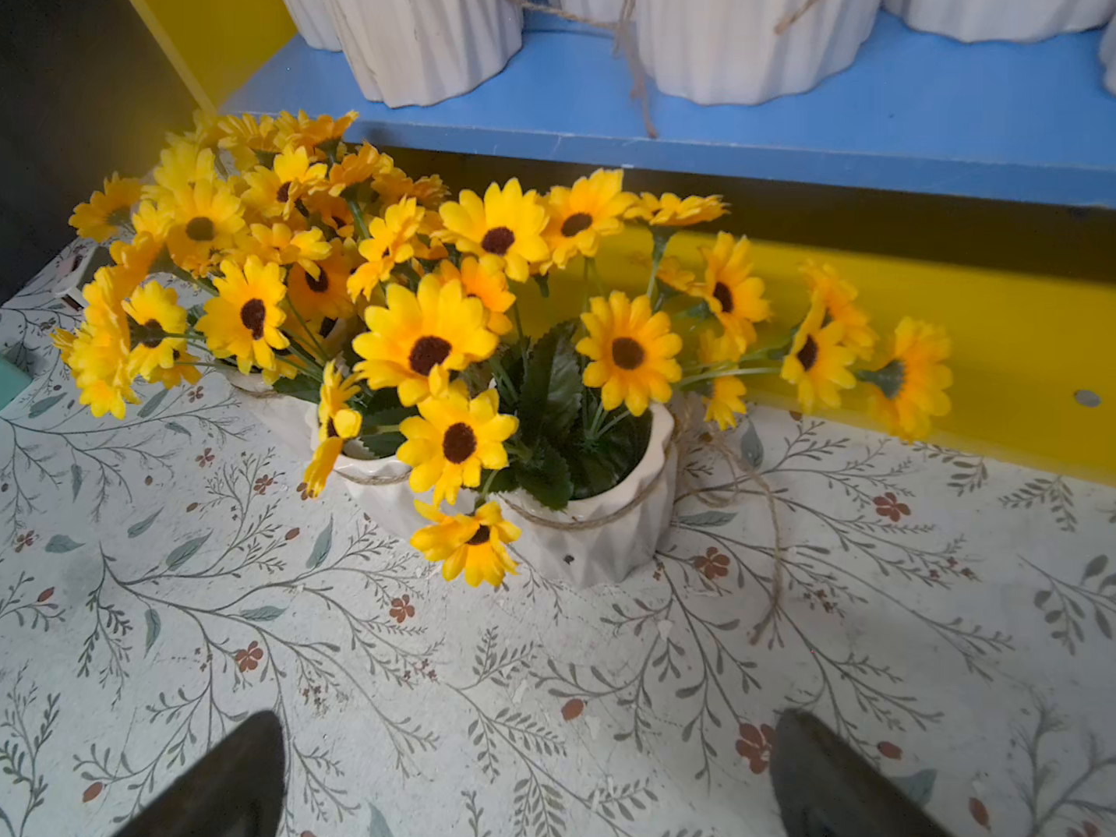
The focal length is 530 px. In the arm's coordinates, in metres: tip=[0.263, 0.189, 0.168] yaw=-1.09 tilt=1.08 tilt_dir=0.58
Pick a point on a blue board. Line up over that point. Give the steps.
Blue board: at (864, 135)
Where the gripper would land: (611, 796)
Offset right in the picture ≈ 0.113 m
Offset up in the picture ≈ 0.176 m
Picture right, in the arm's axes = (cos(yaw), sin(yaw)) = (cos(-1.09), sin(-1.09)) = (0.462, -0.887)
Picture up, in the arm's axes = (-sin(yaw), cos(yaw)) = (0.887, 0.462)
Move = offset right · picture right + offset up · picture up = 0.113 · (0.462, -0.887) + 0.176 · (0.887, 0.462) = (0.208, -0.019) m
Goal = tip + move = (0.263, 0.189) + (0.208, -0.019) = (0.471, 0.170) m
Length of the move = √(0.208² + (-0.019)²) = 0.209 m
Already lined up (within 0.02 m)? 0.209 ≥ 0.02, so no
